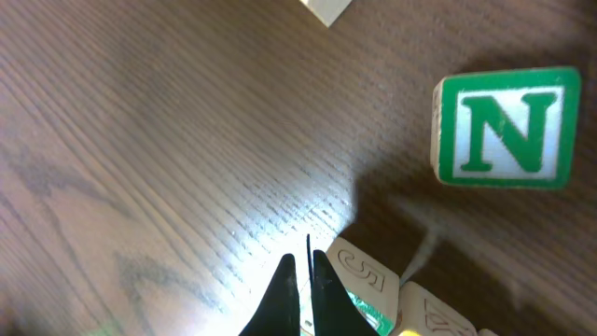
what's the side-to-side gap from the fingers to the block at pixel (427,317)
Report lengths in cm. Count left as positive.

-4.4

what's the side-to-side gap from the fingers to the green-faced cube at pixel (505,111)
Report lengths in cm. Count left as positive.

-5.2

To point directly at the block at pixel (427,317), which way does the arm need to shift in the wrist camera view, upward or downward?

down

